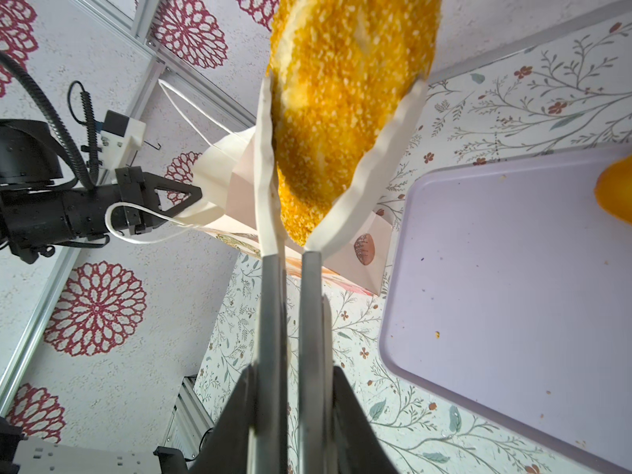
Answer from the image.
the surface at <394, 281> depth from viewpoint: 399 millimetres.
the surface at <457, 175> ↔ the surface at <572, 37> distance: 197 millimetres.
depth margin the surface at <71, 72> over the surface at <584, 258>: 247 millimetres.
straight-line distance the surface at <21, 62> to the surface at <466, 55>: 845 millimetres.
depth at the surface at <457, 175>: 388 millimetres.
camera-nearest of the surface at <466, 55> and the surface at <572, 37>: The surface at <572, 37>.
